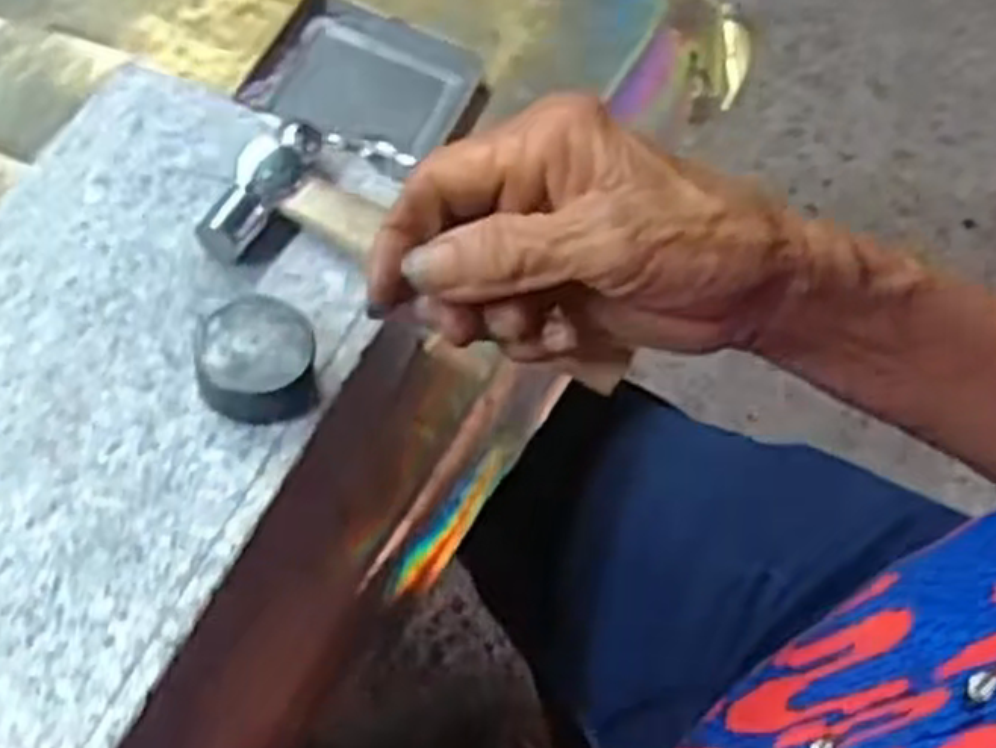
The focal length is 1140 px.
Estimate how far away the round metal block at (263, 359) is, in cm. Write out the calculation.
Endpoints: (254, 292), (254, 426)
Physical span ≈ 4.4 cm
Apparent span = 426 − 292 = 134 px
Depth = focal length × physical span ÷ apparent span = 1140 × 4.4 ÷ 134 = 37.4 cm
